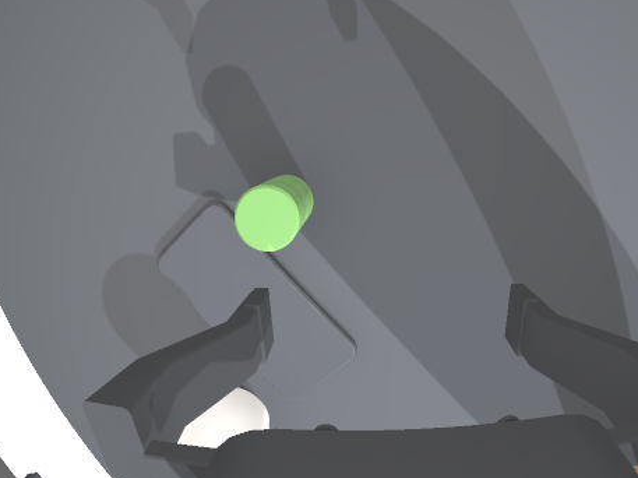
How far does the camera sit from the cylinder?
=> 7.9 in
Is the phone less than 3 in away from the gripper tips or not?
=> no
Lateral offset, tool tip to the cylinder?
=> 2.1 in left
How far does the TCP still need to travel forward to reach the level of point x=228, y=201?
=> 4.6 in
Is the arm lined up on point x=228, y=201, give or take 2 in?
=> no
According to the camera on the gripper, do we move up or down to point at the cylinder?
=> up
